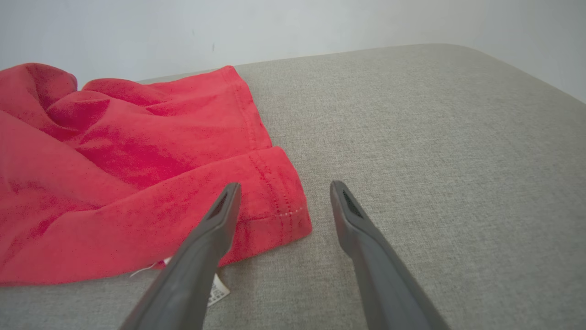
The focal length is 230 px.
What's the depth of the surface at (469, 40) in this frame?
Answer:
Depth: 51.7 cm.
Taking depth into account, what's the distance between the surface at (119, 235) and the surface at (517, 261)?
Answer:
Straight line: 20.9 cm.
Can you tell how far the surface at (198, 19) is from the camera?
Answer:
The camera is 46.2 cm from the surface at (198, 19).
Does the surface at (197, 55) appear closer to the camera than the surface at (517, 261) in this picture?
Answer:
No
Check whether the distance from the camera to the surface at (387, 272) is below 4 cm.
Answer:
No
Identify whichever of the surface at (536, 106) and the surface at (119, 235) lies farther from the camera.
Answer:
The surface at (536, 106) is the more distant one.
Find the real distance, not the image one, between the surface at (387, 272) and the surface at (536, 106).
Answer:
About 26.9 cm apart.
